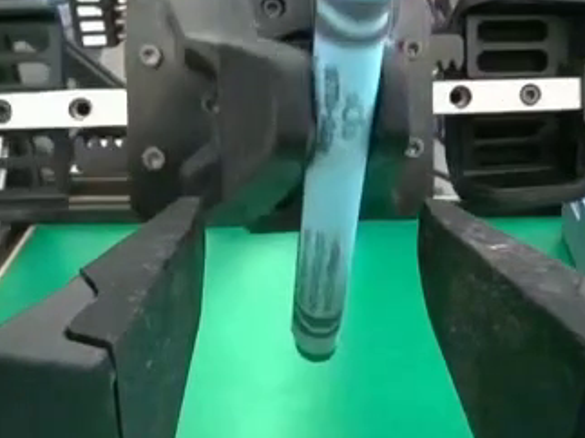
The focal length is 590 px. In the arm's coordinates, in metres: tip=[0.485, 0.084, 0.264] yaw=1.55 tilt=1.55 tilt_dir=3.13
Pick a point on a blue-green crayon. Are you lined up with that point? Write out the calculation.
Blue-green crayon: pixel (335, 118)
Going straight down, the gripper lands: below the picture
Error right in the picture ≈ 0.001 m
Error up in the picture ≈ -0.018 m, after correcting for the viewing angle (in raw pixels, the point is above the landing spot)
Picture right, in the arm's axes = (cos(yaw), sin(yaw)) = (cos(1.55), sin(1.55)) = (0.021, 1.000)
Picture up, in the arm's axes = (-sin(yaw), cos(yaw)) = (-1.000, 0.021)
Move = error right × picture right + error up × picture up = 0.001 × (0.021, 1.000) + (-0.018) × (-1.000, 0.021) = (0.018, 0.001) m
Goal = tip + move = (0.485, 0.084) + (0.018, 0.001) = (0.503, 0.085) m
Distance to move = √(0.018² + 0.001²) = 0.018 m
Lined up (within 0.02 m)? 0.018 < 0.02, so yes
